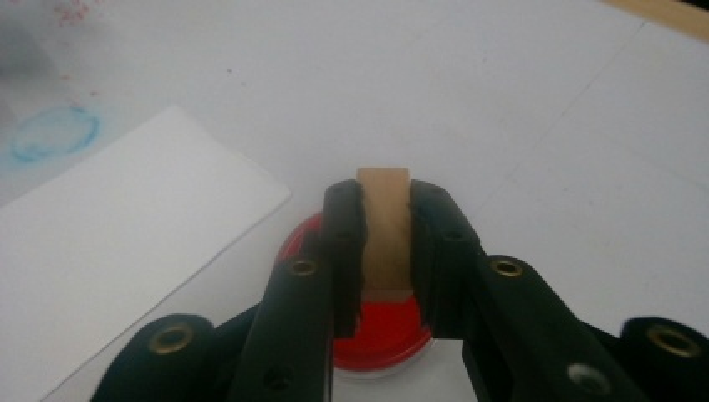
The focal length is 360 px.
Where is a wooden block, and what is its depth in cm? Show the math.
Location: (385, 183)
Opposite edges: (382, 169), (388, 301)
Size in the image = sqrt((388 - 382)^2 + (301 - 169)^2) = 132 px
True size: about 3.8 cm
Distance = focal length * true size / size in the image = 360 * 3.8 / 132 = 10.4 cm
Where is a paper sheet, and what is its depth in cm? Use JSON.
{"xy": [114, 231], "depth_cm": 18.5}
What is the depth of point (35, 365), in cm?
15.1
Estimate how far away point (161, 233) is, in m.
0.185
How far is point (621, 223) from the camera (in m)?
0.194
